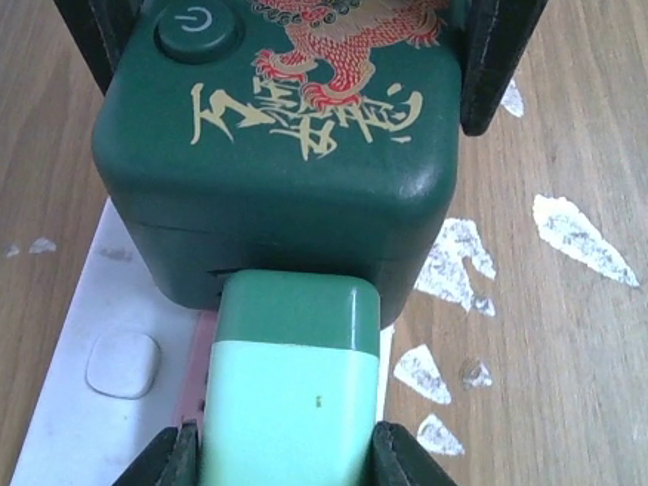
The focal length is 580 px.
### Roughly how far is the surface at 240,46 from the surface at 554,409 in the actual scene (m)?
Best guess: 0.125 metres.

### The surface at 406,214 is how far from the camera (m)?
0.083 metres or so.

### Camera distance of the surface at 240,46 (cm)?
9.3 centimetres or so.

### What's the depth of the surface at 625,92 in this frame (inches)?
It's 7.9 inches away.

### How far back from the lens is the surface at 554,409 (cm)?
I'd estimate 15.9 centimetres.

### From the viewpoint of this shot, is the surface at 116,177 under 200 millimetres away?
yes

